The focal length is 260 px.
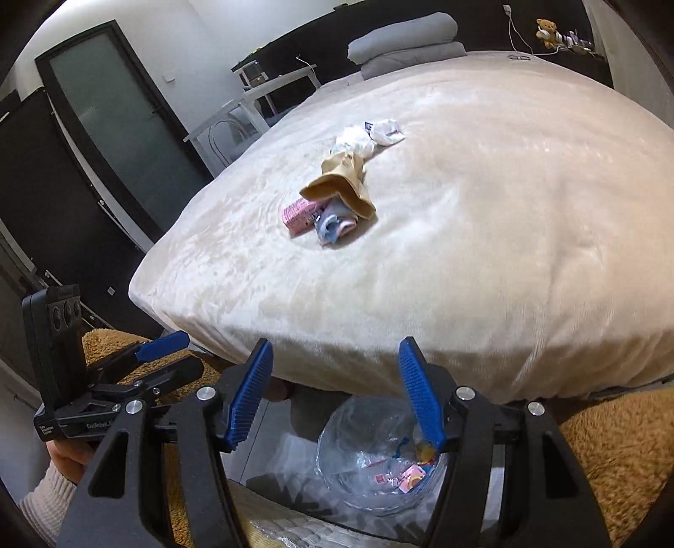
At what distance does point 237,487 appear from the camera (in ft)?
1.282

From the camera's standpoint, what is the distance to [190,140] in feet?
4.096

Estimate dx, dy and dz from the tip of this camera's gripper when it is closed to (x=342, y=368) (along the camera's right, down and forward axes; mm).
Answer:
(8, 50, 113)

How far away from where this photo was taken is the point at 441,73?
0.518 meters

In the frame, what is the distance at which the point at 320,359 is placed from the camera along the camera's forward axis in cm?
24.4

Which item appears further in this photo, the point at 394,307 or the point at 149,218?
the point at 149,218

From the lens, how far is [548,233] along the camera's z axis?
15.5cm

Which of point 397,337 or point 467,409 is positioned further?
point 397,337

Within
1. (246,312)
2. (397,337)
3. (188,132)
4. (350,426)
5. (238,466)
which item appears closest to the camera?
(397,337)

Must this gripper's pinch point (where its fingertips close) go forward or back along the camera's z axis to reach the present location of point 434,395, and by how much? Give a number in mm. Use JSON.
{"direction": "back", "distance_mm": 52}

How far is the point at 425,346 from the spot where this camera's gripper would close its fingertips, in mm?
87

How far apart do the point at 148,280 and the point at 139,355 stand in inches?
14.19

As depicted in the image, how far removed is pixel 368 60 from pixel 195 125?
124.8 centimetres

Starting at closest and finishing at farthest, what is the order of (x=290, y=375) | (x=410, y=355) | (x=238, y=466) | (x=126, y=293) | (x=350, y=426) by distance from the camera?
1. (x=410, y=355)
2. (x=290, y=375)
3. (x=350, y=426)
4. (x=238, y=466)
5. (x=126, y=293)

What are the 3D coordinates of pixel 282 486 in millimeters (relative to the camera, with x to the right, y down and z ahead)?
(-137, 555, 524)

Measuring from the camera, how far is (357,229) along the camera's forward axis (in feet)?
0.870

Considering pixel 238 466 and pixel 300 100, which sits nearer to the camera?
pixel 238 466

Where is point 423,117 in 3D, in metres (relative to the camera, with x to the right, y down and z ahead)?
(0.149, -0.268, 0.347)

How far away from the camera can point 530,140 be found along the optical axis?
22.9cm

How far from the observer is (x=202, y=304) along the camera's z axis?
12.56 inches

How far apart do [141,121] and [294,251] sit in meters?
1.689

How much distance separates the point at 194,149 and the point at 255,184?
1.450 meters

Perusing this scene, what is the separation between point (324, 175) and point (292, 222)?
0.279 feet

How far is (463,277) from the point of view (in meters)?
0.177

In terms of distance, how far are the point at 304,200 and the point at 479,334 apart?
0.754 feet

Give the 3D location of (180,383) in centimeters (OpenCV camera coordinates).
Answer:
(-10.3, 6.9, 14.2)

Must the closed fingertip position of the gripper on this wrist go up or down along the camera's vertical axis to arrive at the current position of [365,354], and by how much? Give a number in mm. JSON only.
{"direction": "down", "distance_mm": 25}
